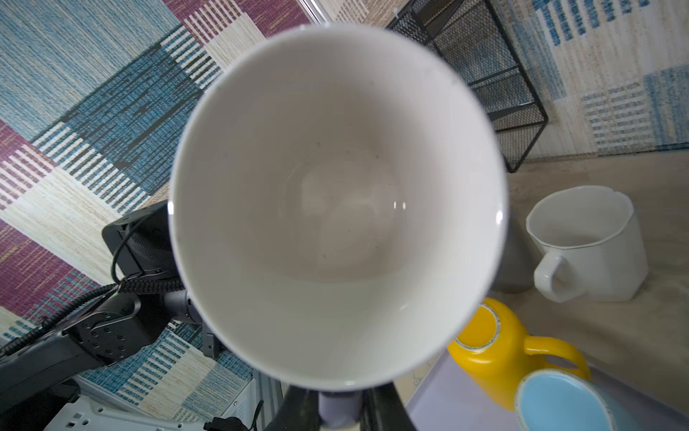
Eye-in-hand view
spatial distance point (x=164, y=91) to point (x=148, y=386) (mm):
689
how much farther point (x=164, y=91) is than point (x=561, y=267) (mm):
321
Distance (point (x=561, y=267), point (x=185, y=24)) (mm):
826
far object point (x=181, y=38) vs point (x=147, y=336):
point (x=181, y=38)
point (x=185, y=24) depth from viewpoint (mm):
574
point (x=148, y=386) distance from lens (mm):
615
